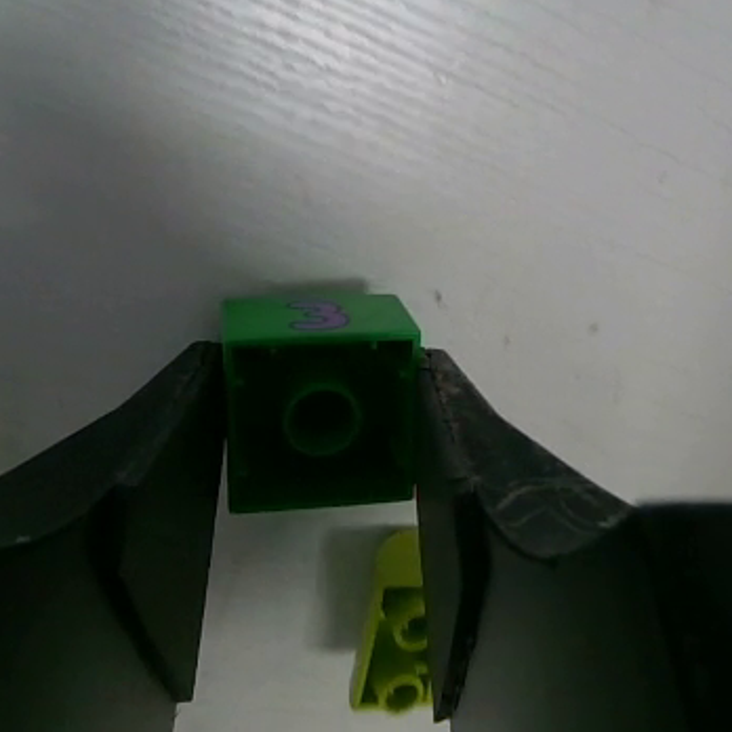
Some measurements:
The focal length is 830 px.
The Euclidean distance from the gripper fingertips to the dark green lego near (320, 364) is 0.6 inches.
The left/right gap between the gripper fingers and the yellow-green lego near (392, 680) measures 0.5 inches right.
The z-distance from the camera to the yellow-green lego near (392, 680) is 6.4 inches.
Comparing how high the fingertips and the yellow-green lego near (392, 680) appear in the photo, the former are higher.
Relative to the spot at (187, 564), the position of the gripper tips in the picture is higher.
